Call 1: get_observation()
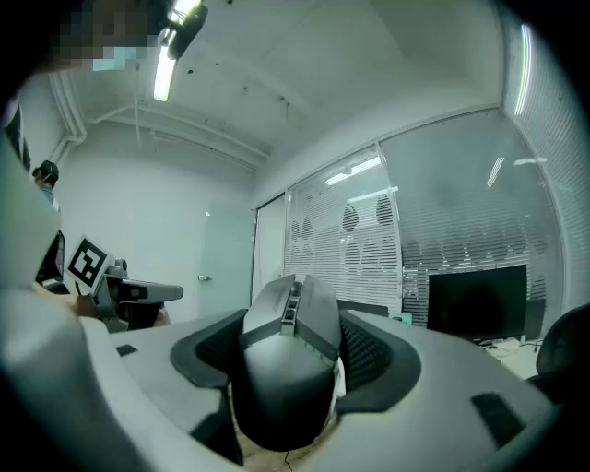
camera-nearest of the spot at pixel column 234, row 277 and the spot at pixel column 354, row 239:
the spot at pixel column 354, row 239
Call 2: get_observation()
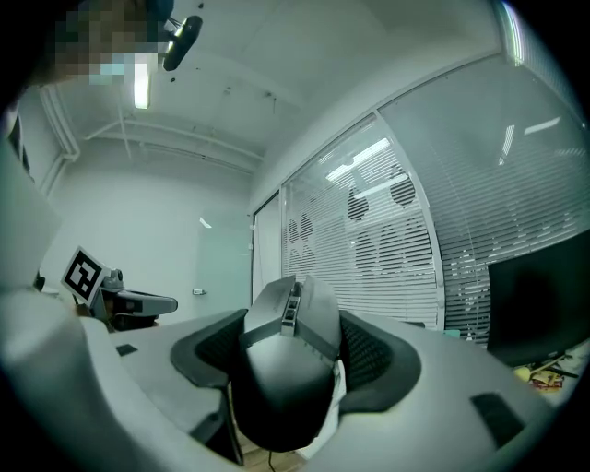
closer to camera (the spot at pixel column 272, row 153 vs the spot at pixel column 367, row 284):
the spot at pixel column 367, row 284
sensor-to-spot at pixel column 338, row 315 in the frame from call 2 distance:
0.08 m
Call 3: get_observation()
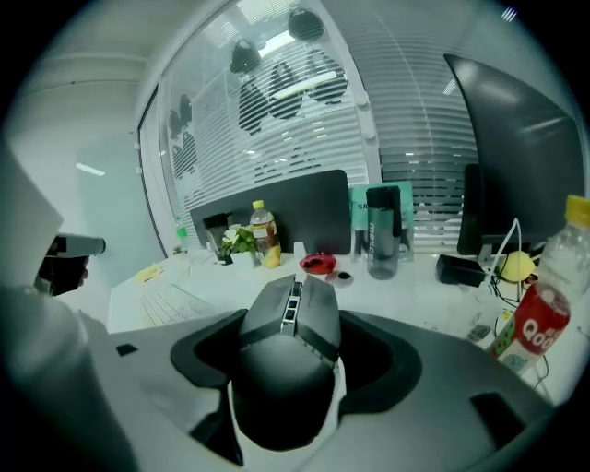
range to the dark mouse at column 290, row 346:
0.07 m
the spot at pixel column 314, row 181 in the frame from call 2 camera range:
1.21 m
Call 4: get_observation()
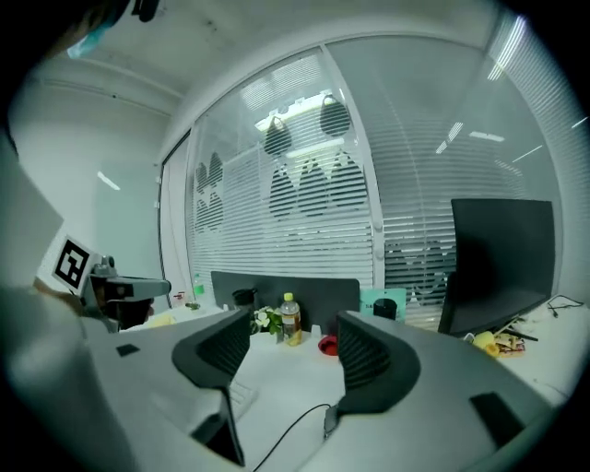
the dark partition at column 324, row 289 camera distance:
0.47 m
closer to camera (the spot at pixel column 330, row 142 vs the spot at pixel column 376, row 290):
the spot at pixel column 376, row 290
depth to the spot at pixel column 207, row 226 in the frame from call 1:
2.00 m
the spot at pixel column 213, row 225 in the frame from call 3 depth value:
0.44 m
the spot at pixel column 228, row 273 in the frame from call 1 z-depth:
2.08 m
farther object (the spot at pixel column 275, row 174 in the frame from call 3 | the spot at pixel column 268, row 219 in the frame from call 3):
the spot at pixel column 275, row 174 in the frame from call 3
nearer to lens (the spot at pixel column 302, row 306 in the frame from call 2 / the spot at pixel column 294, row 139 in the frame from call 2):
the spot at pixel column 302, row 306 in the frame from call 2
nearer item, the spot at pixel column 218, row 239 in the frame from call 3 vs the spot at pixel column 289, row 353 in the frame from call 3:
the spot at pixel column 289, row 353 in the frame from call 3
